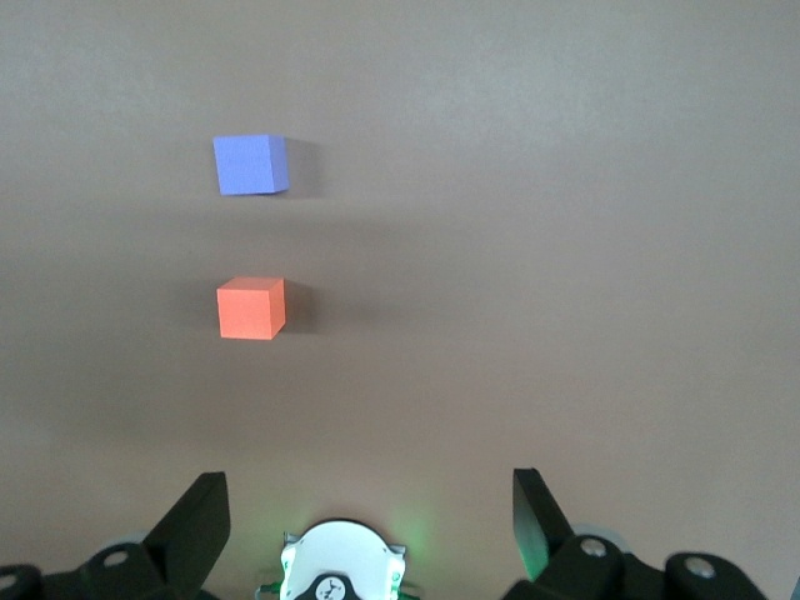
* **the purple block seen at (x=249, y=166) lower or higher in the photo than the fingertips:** higher
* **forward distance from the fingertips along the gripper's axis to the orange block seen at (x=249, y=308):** 409mm
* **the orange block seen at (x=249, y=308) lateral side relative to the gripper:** left
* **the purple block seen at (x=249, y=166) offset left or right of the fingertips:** left by 151mm
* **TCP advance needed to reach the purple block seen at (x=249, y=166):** 376mm
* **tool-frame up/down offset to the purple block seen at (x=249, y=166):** up by 162mm
